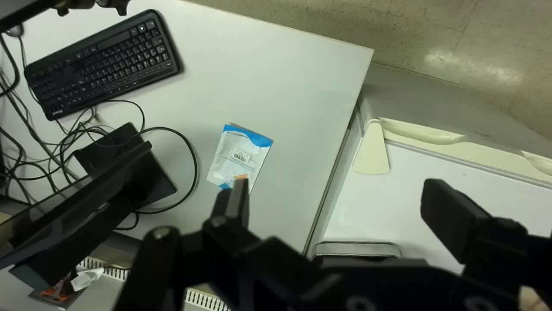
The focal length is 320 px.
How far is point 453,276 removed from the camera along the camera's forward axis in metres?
0.093

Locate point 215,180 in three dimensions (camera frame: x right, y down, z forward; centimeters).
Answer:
(-17.4, 6.7, 89.8)

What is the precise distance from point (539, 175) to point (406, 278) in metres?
0.679

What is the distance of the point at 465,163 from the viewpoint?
0.610 m

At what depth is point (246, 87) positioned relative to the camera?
776 millimetres

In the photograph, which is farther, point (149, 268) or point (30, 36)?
point (30, 36)

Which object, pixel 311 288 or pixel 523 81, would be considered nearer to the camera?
pixel 311 288

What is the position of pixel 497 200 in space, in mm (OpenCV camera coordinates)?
(437, 87, 629)

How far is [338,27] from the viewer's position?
132.5 centimetres

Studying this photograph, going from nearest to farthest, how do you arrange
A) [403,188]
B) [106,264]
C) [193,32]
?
[403,188], [193,32], [106,264]

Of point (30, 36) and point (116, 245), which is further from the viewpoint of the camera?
point (116, 245)

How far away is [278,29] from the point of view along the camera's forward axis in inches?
27.95

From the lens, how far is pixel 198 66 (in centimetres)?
77.7

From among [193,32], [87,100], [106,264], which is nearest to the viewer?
[193,32]

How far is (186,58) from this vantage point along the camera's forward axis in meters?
0.775

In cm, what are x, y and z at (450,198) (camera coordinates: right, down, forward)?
(7.6, 1.8, 13.8)

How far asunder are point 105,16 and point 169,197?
0.511 m

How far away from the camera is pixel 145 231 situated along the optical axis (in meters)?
1.039

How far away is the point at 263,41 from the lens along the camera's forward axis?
0.725m

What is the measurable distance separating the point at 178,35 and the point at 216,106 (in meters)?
0.186

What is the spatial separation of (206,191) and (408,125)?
57.5 cm

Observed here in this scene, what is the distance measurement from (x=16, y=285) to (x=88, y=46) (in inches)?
31.07

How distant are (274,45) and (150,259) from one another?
0.692 metres
